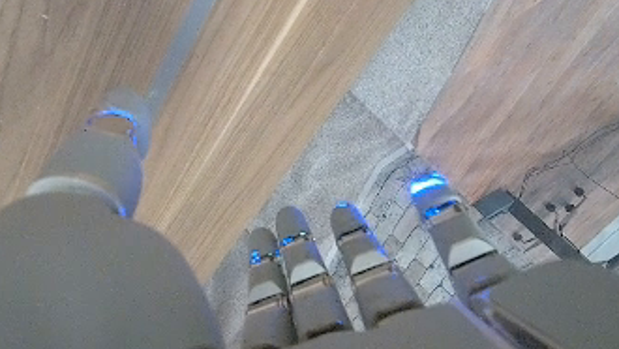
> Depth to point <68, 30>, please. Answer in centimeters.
About 22.3cm.
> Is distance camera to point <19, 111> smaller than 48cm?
yes
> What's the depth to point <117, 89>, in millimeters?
Point <117, 89> sits about 271mm away.
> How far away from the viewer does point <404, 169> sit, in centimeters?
The depth is 54.8cm.
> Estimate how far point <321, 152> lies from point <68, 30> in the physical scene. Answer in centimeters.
It's about 39.8cm.
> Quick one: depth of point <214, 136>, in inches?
Roughly 15.4in from the viewpoint.
